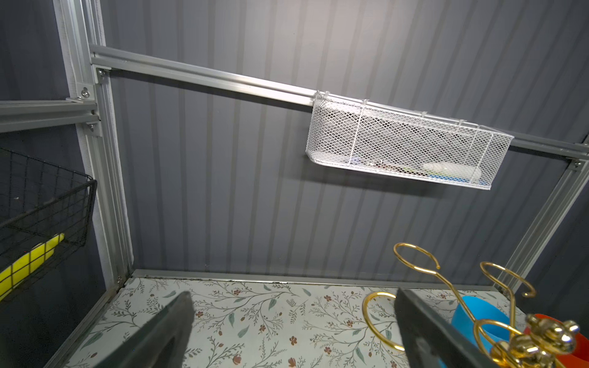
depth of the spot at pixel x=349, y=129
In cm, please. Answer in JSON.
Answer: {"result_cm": 36.0}
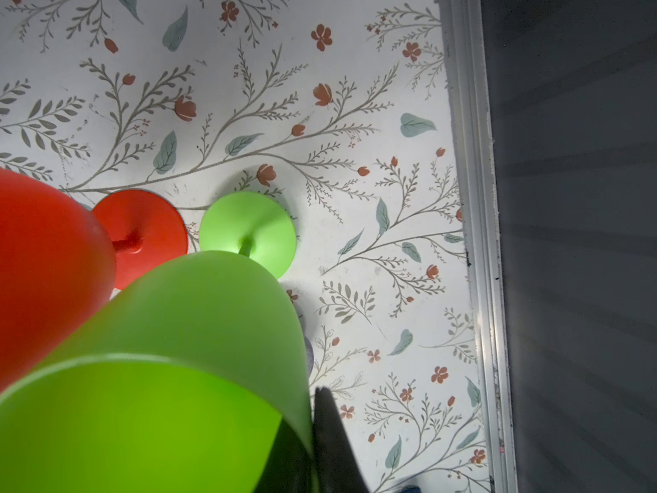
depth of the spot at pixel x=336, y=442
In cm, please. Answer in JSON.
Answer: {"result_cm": 7.0}
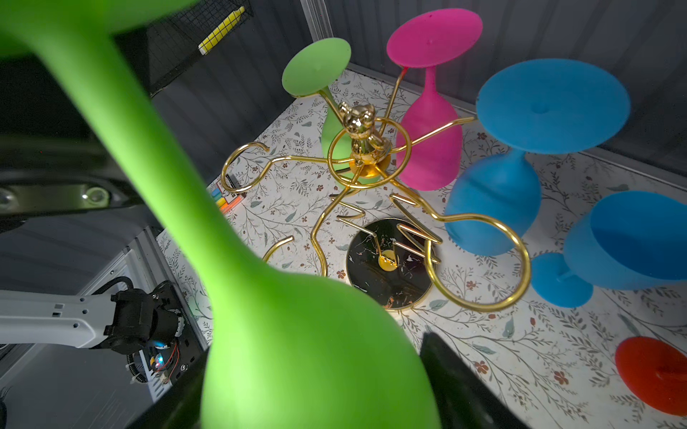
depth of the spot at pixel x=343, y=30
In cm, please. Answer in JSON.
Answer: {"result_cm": 69.9}
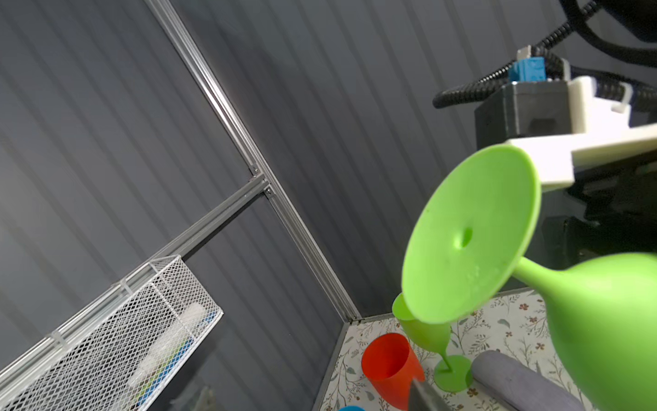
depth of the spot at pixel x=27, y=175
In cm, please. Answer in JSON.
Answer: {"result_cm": 41.3}
